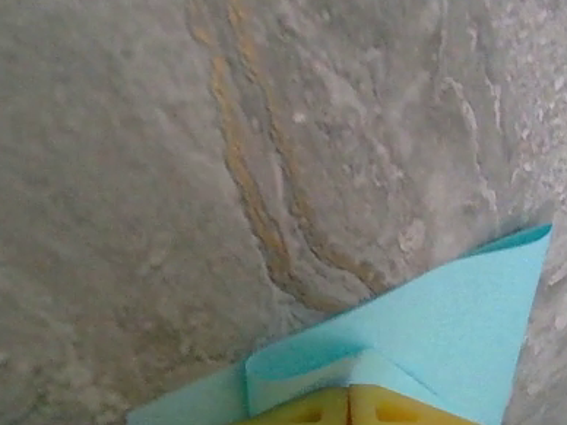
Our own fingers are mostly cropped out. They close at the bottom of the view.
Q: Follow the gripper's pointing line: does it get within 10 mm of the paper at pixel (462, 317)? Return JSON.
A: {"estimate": false}
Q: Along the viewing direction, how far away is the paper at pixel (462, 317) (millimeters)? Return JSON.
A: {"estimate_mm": 114}
